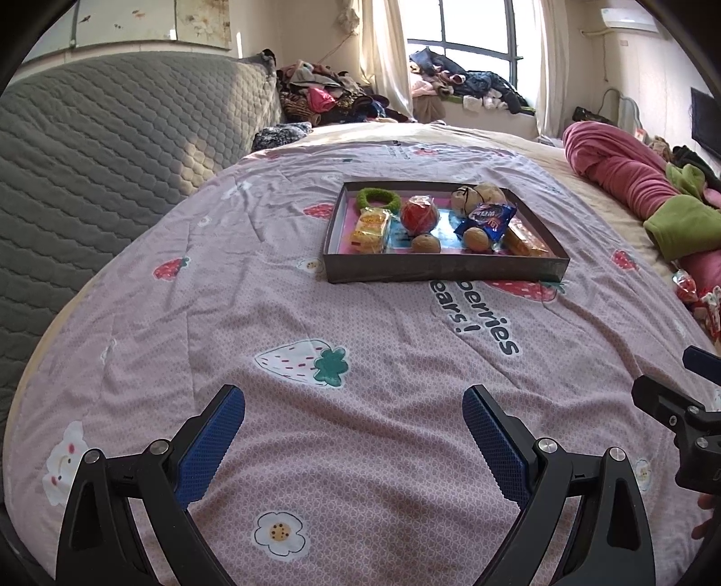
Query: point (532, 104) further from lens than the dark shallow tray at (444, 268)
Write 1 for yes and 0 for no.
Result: 1
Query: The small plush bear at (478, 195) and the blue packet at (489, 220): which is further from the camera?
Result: the small plush bear
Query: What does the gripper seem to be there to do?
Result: Possibly pick up or sort small items
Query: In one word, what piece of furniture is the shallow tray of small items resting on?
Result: Bed
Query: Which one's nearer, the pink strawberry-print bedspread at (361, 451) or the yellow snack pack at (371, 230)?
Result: the pink strawberry-print bedspread
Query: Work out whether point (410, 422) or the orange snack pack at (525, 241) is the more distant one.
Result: the orange snack pack at (525, 241)
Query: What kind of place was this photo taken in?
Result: It was taken in a bedroom, over a bed with a patterned cover.
